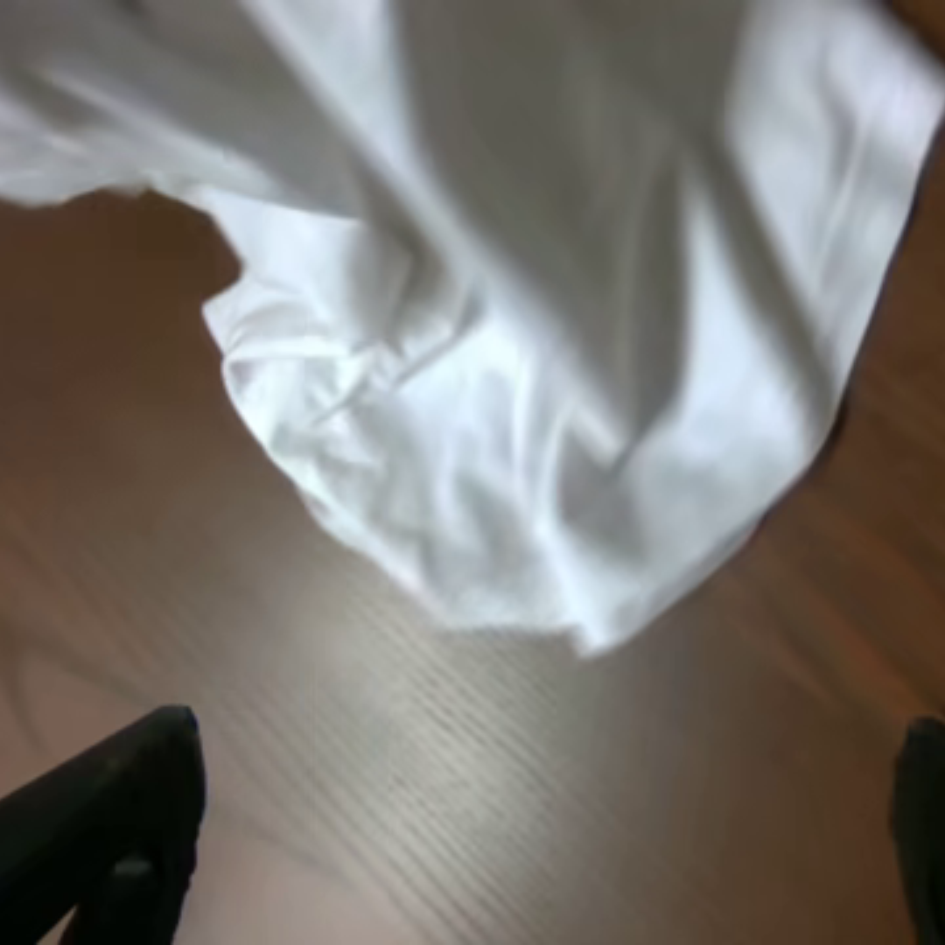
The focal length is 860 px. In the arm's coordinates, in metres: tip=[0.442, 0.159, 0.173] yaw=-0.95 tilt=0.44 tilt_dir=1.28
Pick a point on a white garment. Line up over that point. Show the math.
White garment: pixel (552, 198)
Spot straight below the gripper: (713, 535)
Error right in the picture: about -0.052 m
Error up in the picture: about 0.107 m
Picture right, in the arm's axes = (cos(yaw), sin(yaw)) = (cos(-0.95), sin(-0.95)) = (0.582, -0.813)
Picture up, in the arm's axes = (-sin(yaw), cos(yaw)) = (0.813, 0.582)
Move = error right * picture right + error up * picture up = -0.052 * (0.582, -0.813) + 0.107 * (0.813, 0.582) = (0.057, 0.105) m
Target = tip + move = (0.442, 0.159) + (0.057, 0.105) = (0.499, 0.264) m
Distance to move = sqrt(0.057^2 + 0.105^2) = 0.119 m
Lined up before the move (within 0.02 m)? 0.119 >= 0.02, so no
